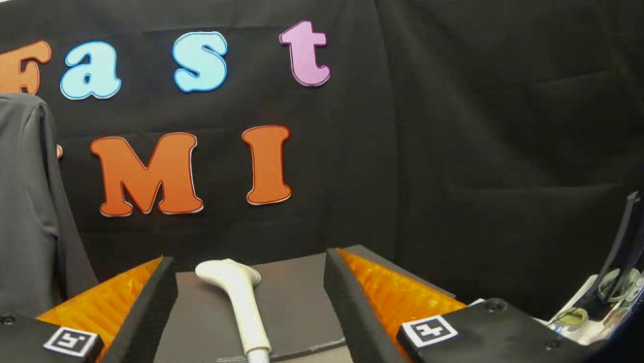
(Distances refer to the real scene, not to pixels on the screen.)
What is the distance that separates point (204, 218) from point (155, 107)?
501 millimetres

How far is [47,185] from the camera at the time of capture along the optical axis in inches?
13.83

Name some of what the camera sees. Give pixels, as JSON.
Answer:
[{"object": "garment steamer", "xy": [243, 321]}, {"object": "grey cabinet", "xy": [287, 351]}]

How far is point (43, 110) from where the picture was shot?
0.35 m

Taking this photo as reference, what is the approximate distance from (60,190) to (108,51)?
79.7 centimetres

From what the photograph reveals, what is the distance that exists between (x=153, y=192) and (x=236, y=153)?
345mm

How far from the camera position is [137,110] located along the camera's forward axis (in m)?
0.92

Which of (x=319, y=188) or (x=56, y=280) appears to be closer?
(x=56, y=280)

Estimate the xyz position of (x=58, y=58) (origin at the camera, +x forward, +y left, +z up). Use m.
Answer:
(0.739, 0.936, 0.473)

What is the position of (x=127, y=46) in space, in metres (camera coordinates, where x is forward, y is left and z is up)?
(0.865, 0.692, 0.547)

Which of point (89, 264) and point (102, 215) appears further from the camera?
point (102, 215)

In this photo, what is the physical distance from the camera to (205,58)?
3.298 feet

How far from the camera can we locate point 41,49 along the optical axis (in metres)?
0.69

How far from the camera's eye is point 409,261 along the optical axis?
4.745 feet

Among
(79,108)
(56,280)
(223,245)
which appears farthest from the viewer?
(223,245)

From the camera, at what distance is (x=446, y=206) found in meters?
1.27

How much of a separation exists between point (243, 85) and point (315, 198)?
1.928 feet

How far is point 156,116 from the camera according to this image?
957 millimetres
